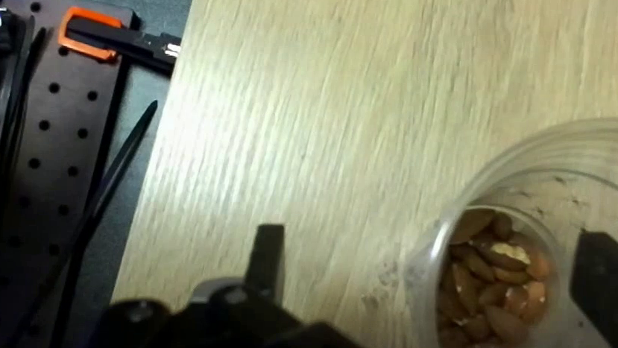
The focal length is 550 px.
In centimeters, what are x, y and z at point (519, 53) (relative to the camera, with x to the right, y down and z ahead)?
(10.1, -5.7, 26.2)

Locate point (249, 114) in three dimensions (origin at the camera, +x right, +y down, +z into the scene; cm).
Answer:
(-2.8, -2.8, 25.9)

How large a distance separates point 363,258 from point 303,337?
160 millimetres

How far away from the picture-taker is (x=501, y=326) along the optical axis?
0.235 metres

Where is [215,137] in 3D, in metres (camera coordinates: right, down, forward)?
(-0.044, -0.017, 0.258)

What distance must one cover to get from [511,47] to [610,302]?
15.8 cm

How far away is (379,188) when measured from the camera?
0.258 meters

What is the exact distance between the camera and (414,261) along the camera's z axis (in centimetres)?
25.6

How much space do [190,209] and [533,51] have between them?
0.585ft

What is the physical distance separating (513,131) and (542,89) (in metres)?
0.023

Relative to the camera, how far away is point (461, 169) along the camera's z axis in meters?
0.261

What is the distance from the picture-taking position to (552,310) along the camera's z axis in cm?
24.1

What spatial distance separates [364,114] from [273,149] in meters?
0.046

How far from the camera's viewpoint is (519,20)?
265mm

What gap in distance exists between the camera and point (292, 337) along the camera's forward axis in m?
0.097

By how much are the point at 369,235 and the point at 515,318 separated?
0.074 meters

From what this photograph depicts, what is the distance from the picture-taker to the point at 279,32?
0.264 meters

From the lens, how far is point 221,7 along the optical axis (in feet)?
0.871
